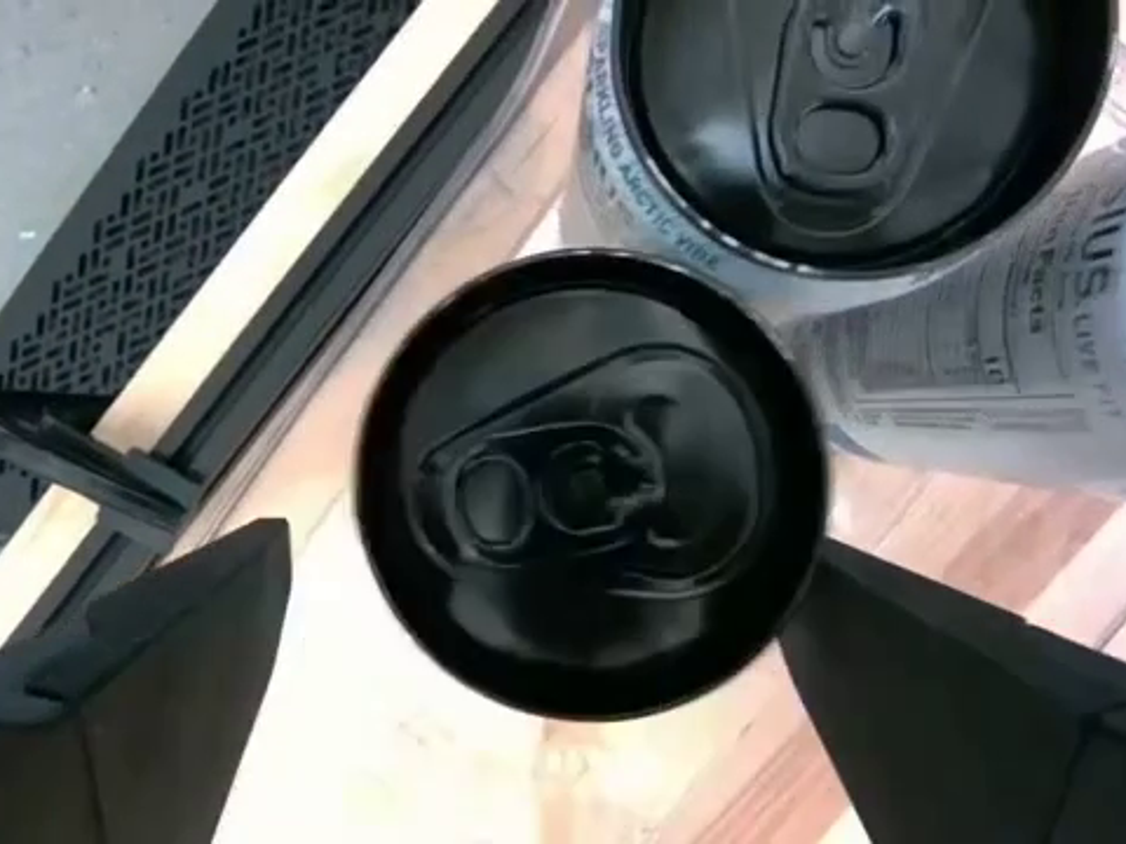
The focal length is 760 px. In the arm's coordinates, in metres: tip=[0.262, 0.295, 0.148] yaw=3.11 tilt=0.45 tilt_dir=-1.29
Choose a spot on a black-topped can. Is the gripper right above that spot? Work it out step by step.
Black-topped can: at (592, 488)
Spot straight below the gripper: (532, 560)
Offset right in the picture ≈ 0.009 m
Offset up in the picture ≈ 0.010 m
Picture right, in the arm's axes = (cos(yaw), sin(yaw)) = (cos(3.11), sin(3.11)) = (-1.000, 0.032)
Picture up, in the arm's axes = (-sin(yaw), cos(yaw)) = (-0.032, -1.000)
Move = offset right · picture right + offset up · picture up = 0.009 · (-1.000, 0.032) + 0.010 · (-0.032, -1.000) = (-0.009, -0.010) m
New position = tip + move = (0.262, 0.295) + (-0.009, -0.010) = (0.253, 0.285) m
Length of the move = √((-0.009)² + (-0.010)²) = 0.013 m
Lined up (within 0.02 m)? 0.013 < 0.02, so yes
